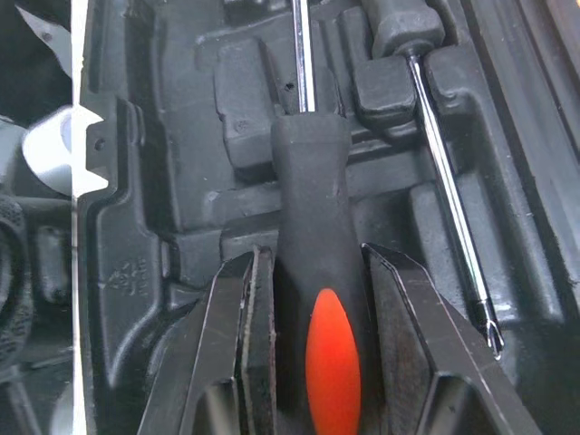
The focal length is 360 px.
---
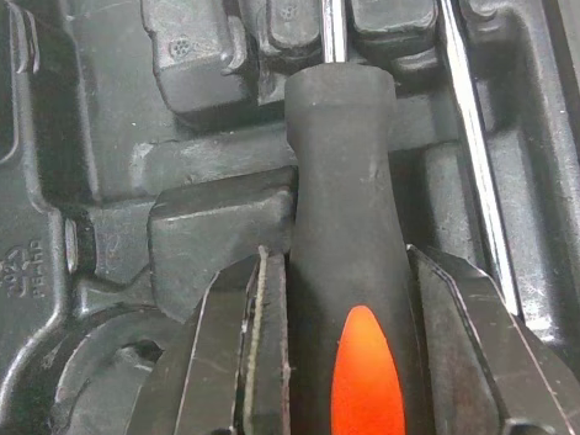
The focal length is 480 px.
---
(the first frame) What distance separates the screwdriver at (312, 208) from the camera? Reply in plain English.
Along the camera's viewing axis, the screwdriver at (312, 208) is 0.084 m out.
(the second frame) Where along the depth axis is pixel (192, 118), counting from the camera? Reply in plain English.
Pixel (192, 118) appears at a camera distance of 0.120 m.
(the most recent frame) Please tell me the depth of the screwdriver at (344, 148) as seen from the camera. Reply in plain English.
The camera sees the screwdriver at (344, 148) at a depth of 0.083 m.
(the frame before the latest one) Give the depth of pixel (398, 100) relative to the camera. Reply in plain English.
The range from the camera to pixel (398, 100) is 0.112 m.
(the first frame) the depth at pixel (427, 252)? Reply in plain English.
The range from the camera to pixel (427, 252) is 0.104 m.
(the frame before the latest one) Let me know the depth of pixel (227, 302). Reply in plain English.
From the lens, pixel (227, 302) is about 0.069 m away.
